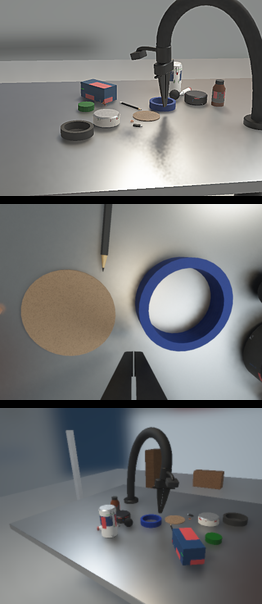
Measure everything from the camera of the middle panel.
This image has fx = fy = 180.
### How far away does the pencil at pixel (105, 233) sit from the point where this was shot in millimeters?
163

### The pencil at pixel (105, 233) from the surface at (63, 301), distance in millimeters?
77

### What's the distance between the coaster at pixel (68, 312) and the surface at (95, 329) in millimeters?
33

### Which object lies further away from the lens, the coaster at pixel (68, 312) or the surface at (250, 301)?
surface at (250, 301)

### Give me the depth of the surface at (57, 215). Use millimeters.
160

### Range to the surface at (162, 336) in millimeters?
183

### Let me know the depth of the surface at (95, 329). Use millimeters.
189

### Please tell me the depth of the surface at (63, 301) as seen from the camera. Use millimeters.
177

